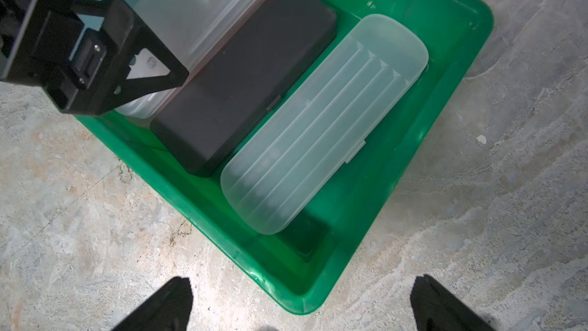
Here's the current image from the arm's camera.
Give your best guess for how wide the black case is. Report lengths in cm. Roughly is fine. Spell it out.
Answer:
Seven centimetres
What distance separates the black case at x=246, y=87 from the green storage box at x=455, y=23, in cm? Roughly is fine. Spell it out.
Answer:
Eighteen centimetres
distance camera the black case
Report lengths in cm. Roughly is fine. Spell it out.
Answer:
Twenty-two centimetres
